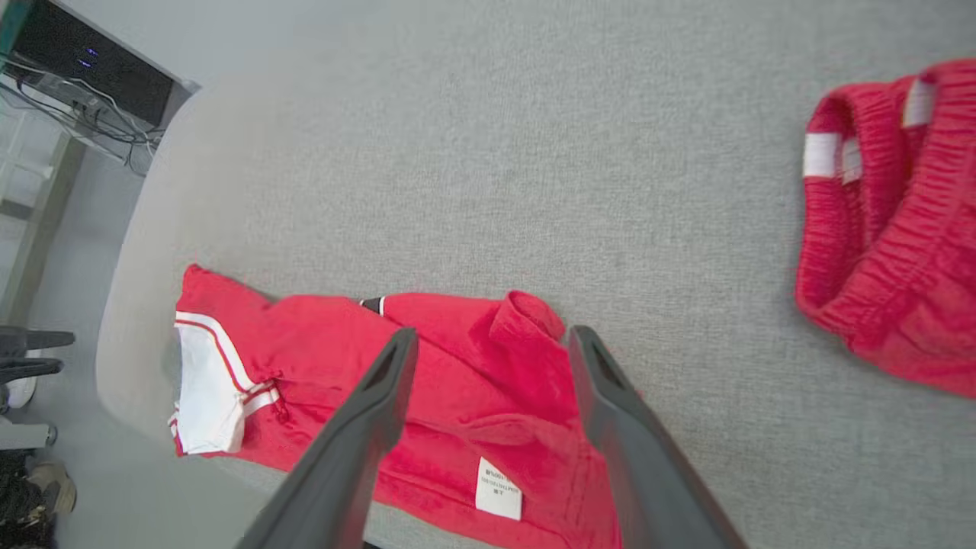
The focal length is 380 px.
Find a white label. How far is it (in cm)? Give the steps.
Pixel: (499, 488)
Edge pixels: (477, 486), (521, 491)
Size in the image = √((521 - 477)² + (491 - 486)²) = 44 px
Real size ≈ 2.3 cm
Distance = focal length · real size / size in the image = 380 · 2.3 / 44 = 19.9 cm
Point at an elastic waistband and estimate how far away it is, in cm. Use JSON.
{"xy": [893, 228], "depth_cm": 12.3}
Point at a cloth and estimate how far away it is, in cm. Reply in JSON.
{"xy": [457, 381], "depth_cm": 19.6}
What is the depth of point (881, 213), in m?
0.135
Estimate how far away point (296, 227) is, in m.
0.338
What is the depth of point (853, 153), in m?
0.157
